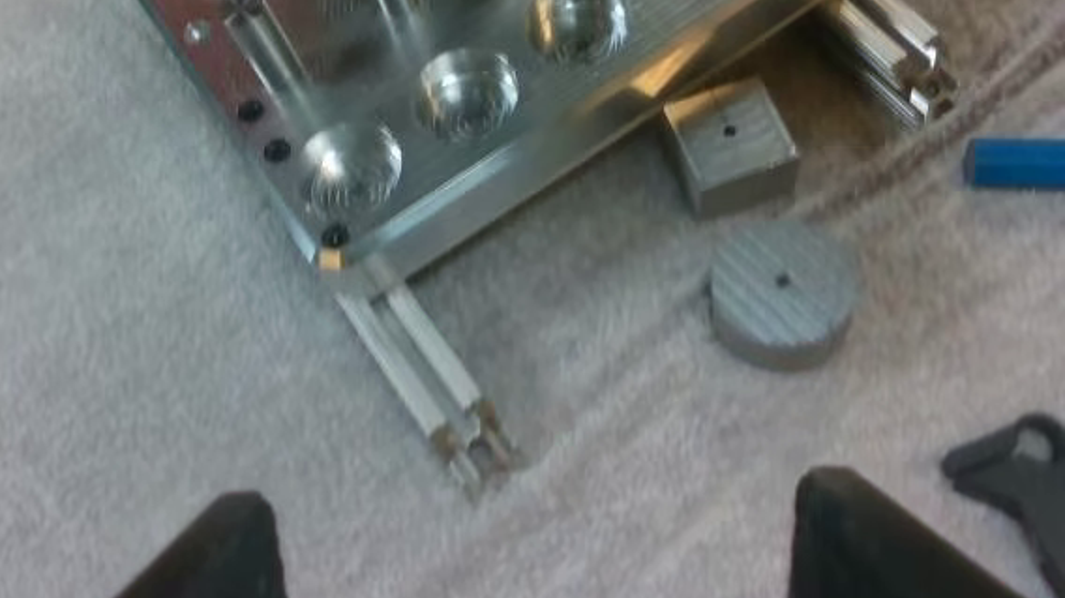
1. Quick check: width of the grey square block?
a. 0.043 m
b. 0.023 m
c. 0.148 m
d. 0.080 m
a.
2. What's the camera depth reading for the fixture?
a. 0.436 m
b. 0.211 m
a.
